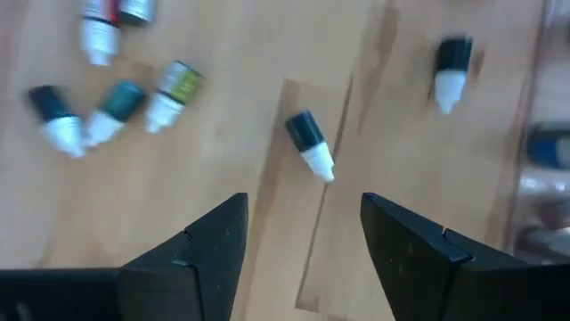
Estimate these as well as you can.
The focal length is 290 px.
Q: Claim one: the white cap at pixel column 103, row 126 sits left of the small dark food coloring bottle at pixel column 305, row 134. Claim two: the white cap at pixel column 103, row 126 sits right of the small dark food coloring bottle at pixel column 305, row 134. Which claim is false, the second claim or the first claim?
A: the second claim
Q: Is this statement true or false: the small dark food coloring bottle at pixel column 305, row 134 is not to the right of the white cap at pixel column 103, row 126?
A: false
